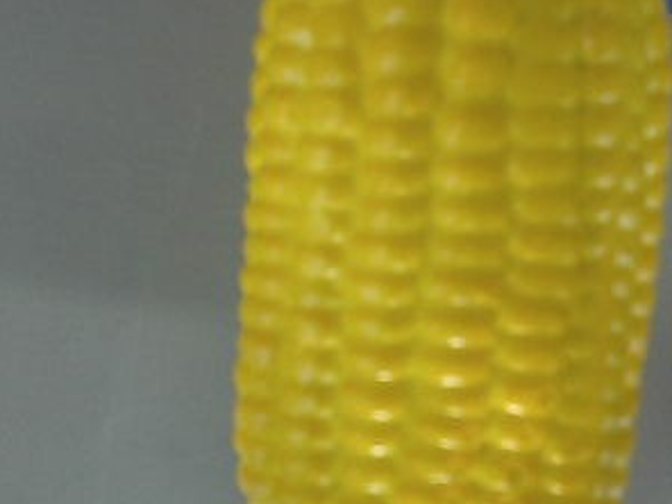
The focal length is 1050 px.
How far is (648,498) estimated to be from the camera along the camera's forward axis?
251 mm

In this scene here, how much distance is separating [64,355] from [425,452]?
15.5 centimetres

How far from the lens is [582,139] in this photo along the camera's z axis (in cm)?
11.1

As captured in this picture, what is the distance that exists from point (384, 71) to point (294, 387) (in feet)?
0.120

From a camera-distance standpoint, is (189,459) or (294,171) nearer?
(294,171)

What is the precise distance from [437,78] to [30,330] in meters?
0.168

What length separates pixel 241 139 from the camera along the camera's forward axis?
0.243 m

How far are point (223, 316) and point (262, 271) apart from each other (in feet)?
0.425

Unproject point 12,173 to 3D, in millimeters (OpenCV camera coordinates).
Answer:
(-76, -18, 245)

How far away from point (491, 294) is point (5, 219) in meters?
0.165

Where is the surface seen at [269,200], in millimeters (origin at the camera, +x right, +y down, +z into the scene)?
(-8, -6, 119)

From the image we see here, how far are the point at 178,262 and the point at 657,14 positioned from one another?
0.153m

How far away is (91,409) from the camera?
252mm

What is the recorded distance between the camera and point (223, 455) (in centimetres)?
25.3

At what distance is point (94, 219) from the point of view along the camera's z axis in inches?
9.68

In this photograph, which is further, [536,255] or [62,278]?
[62,278]

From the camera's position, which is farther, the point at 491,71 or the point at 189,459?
the point at 189,459

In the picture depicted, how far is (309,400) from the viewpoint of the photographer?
118mm

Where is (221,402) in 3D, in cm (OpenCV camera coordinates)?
(-2.7, 3.6, 25.1)

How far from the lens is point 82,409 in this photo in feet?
0.828

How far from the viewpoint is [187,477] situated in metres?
0.254
